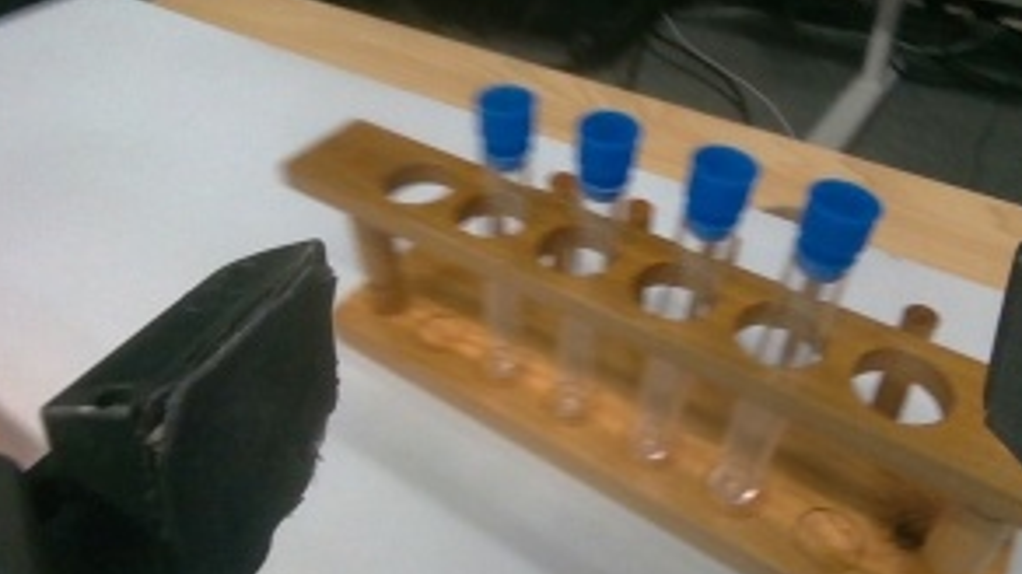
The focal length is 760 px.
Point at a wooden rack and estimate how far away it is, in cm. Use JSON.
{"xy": [869, 537], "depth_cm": 22.3}
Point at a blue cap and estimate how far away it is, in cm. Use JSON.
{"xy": [722, 180], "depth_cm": 17.3}
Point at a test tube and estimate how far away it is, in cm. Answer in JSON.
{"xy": [845, 211], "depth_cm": 16.3}
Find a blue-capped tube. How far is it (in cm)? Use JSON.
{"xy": [505, 103], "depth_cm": 19.8}
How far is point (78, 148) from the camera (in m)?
0.412
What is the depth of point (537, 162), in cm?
39.6
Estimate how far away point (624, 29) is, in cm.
179.1
